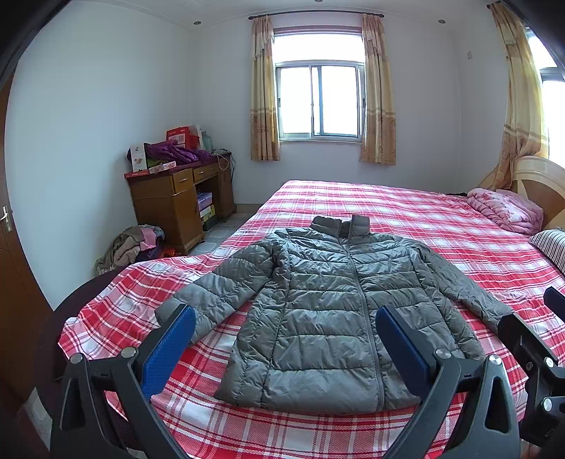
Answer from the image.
How far away from the viewer does pixel column 184, row 112 sit? Roughly is fine. Reply in plain English.
Answer: Seen from the camera, pixel column 184, row 112 lies at a depth of 2.1 m.
Which sits closer to the camera, pixel column 238, row 194 or pixel column 320, row 129, in this frame? Reply in plain English.
Answer: Of the two, pixel column 238, row 194 and pixel column 320, row 129, the one nearest the camera is pixel column 320, row 129.
Is it pixel column 415, row 244 or pixel column 318, row 157 that's closer to the camera? Reply in plain English.
Answer: Between pixel column 415, row 244 and pixel column 318, row 157, the one more in the foreground is pixel column 415, row 244.
Estimate how far from the lens pixel column 315, row 233 is. Roughly is fine. Reply in plain English.
Answer: The photo places pixel column 315, row 233 at a depth of 0.7 m.
What is the depth value of pixel column 107, row 151? Roughly is fine. Reply in plain English.
Answer: Relative to the camera, pixel column 107, row 151 sits at a depth of 1.3 m.
distance from pixel column 238, row 194 to pixel column 318, row 157? Roughly is fine. Reply in plain English.
Answer: The distance from pixel column 238, row 194 to pixel column 318, row 157 is 1.1 m.
